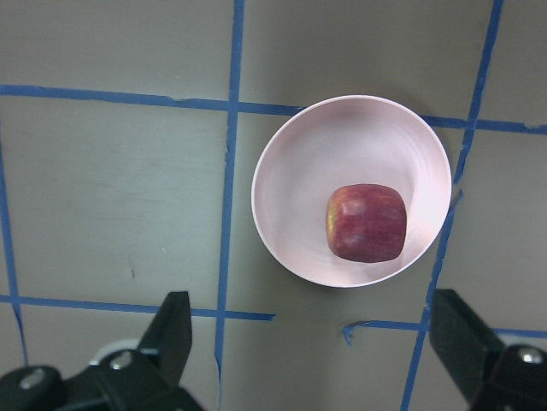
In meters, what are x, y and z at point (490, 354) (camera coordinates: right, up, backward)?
(0.056, -0.041, -0.107)

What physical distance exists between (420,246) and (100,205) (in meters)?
0.339

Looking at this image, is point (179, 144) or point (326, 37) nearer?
point (326, 37)

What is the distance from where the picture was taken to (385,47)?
0.378 m

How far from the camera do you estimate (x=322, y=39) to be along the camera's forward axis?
0.375 m

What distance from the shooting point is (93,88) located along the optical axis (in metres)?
0.387

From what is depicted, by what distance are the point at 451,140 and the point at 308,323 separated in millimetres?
256

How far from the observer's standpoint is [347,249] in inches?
14.18

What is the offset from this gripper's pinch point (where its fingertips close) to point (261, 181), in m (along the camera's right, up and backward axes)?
(-0.030, 0.061, -0.238)

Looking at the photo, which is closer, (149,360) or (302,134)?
(149,360)

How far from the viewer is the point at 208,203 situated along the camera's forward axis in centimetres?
42.4

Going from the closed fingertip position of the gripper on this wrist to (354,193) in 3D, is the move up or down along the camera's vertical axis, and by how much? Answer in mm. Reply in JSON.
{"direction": "up", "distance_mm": 48}

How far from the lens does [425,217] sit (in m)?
0.413

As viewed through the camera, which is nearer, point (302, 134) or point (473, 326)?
point (473, 326)

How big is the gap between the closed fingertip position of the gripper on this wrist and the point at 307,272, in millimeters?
265

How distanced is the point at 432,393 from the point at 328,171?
0.321 m

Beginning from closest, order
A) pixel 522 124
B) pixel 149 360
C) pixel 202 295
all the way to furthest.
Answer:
pixel 149 360 → pixel 522 124 → pixel 202 295

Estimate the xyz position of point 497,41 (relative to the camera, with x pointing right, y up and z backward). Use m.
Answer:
(0.204, 0.153, -0.376)

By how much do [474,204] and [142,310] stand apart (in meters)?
0.389

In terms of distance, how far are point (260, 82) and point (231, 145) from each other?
0.222 ft

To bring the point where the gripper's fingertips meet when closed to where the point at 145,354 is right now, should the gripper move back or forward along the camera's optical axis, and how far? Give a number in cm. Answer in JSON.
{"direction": "back", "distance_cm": 5.1}

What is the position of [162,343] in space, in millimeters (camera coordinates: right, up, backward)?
(-33, -39, -112)

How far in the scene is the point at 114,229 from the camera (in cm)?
43.2

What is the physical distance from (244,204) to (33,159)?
21.9 centimetres

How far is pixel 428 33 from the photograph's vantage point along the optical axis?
37.4cm

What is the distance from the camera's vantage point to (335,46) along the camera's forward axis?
0.377 m

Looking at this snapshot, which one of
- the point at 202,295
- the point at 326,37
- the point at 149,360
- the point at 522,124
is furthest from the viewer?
the point at 202,295
